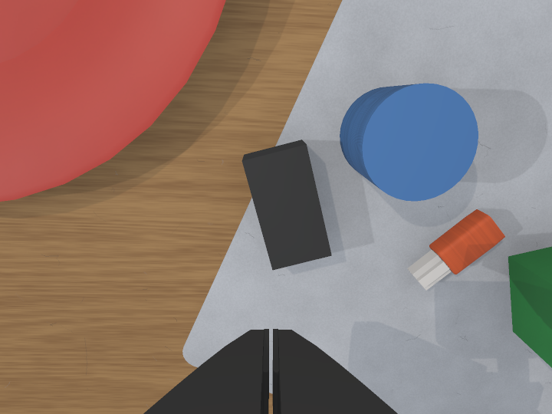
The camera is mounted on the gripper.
The z-distance from the camera to the spot at (413, 93) is 12.6 centimeters.
The z-distance from the camera to the spot at (424, 231) is 18.3 centimeters.
The z-distance from the camera to the plug at (457, 248) is 17.2 centimeters.
The z-distance from the camera to the cylinder at (410, 139) is 13.1 centimeters.
The z-distance from the camera to the spot at (525, 336) is 18.9 centimeters.
The z-distance from the camera to the block at (287, 204) is 15.8 centimeters.
From the look of it, the spot at (26, 228) is 17.6 centimeters from the camera.
Measured from the camera, the spot at (238, 330) is 19.5 centimeters away.
